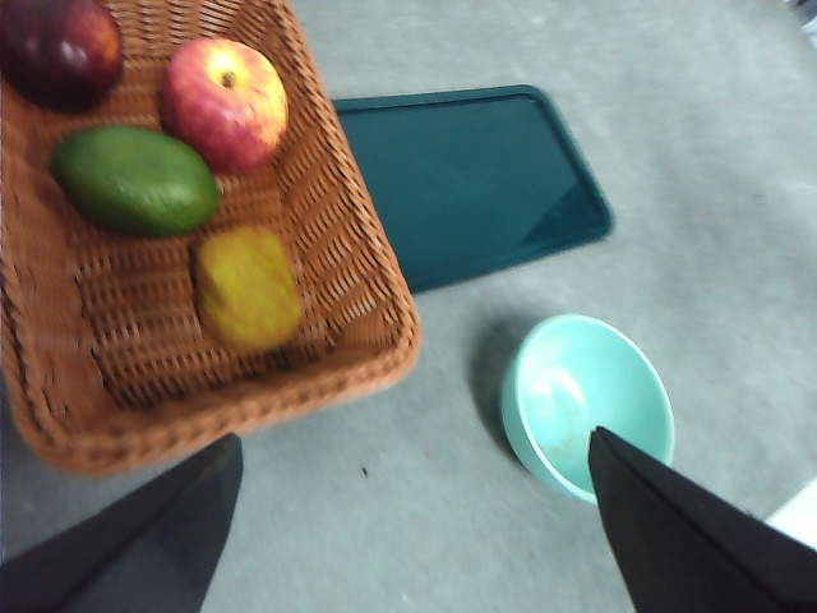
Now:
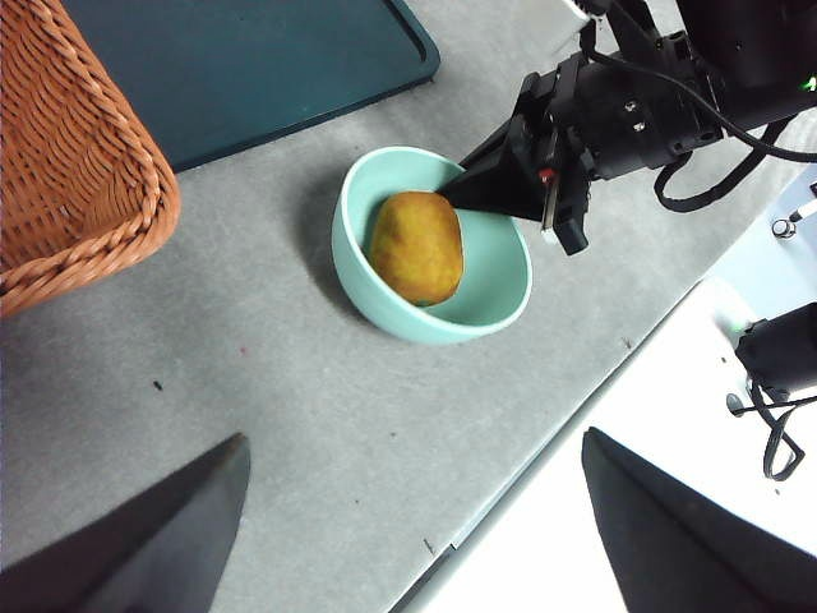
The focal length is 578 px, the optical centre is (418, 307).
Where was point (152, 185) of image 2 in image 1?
[406, 328]
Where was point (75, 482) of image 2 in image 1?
[300, 537]
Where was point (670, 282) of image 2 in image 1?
[799, 461]
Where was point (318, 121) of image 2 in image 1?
[508, 268]
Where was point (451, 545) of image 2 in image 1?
out of view
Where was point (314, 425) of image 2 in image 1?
[471, 531]
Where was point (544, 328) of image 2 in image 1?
hidden
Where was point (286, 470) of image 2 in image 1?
[445, 565]
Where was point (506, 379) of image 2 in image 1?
hidden
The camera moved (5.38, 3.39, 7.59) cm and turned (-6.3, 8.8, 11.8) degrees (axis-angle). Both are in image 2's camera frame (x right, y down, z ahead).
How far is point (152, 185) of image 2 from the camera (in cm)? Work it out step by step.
In image 1: (406, 328)
Lens distortion: small
With the camera's turn undone = (406, 328) rotated by (6.3, -8.8, -11.8) degrees = (315, 276)
Shift in x = 315 - 152 = 163 px
Pixels from centre = 315 - 418 = -103 px
Depth = (focal length * move right - pixels from centre * move ahead) / shift = (578 * 5.38 - (-103) * 7.59) / 163 = (3109.64 - (-781.77)) / 163 = 3891.41 / 163 = 23.9 cm
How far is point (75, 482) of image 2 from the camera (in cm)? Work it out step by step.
In image 1: (300, 537)
Lens distortion: small
With the camera's turn undone = (300, 537) rotated by (6.3, -8.8, -11.8) degrees = (255, 502)
Shift in x = 255 - 75 = 180 px
Pixels from centre = 255 - 418 = -163 px
Depth = (focal length * move right - pixels from centre * move ahead) / shift = (578 * 5.38 - (-163) * 7.59) / 180 = (3109.64 - (-1237.17)) / 180 = 4346.81 / 180 = 24.1 cm
